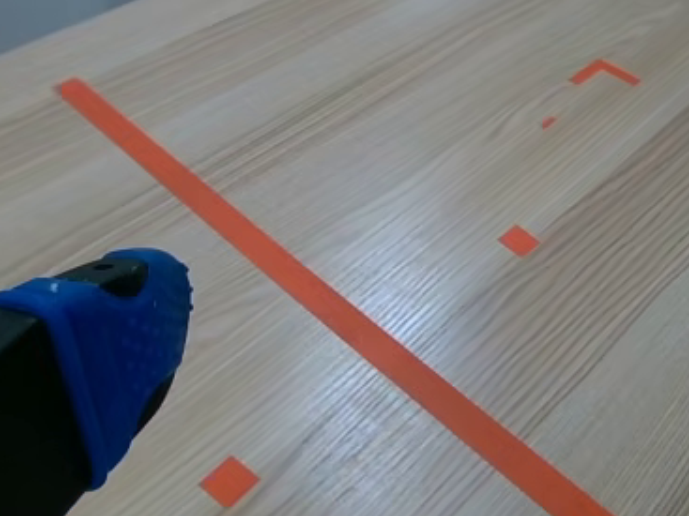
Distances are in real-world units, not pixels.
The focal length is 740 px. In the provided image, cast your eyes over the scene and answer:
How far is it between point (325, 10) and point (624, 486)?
447 mm

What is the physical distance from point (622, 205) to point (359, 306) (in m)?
0.188

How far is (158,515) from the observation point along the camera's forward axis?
13.38 inches

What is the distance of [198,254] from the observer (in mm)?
441

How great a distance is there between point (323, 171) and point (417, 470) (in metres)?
0.215

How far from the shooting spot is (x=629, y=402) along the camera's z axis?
36.7cm

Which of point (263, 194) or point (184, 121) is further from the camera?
point (184, 121)

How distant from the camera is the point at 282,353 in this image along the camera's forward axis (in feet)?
1.294

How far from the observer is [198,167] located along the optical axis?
49.1cm

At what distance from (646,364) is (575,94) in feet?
0.787

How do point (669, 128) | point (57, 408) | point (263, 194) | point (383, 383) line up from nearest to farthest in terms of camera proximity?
point (57, 408), point (383, 383), point (263, 194), point (669, 128)

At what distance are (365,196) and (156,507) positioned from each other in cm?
22.1

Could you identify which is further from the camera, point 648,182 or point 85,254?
point 648,182

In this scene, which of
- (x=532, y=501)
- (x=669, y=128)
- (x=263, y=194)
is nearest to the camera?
(x=532, y=501)

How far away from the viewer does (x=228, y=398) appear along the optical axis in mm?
378

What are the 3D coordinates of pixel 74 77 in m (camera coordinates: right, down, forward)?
(-0.194, -0.131, 0.556)

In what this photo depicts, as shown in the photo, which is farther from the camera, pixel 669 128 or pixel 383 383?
pixel 669 128

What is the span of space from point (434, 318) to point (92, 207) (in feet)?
0.725

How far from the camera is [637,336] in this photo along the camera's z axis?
0.393 metres

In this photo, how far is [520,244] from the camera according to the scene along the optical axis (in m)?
0.441

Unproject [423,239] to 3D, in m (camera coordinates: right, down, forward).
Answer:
(0.048, -0.011, 0.445)

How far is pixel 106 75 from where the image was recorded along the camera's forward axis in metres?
0.558

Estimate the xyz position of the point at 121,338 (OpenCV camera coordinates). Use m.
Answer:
(-0.029, 0.011, 0.102)
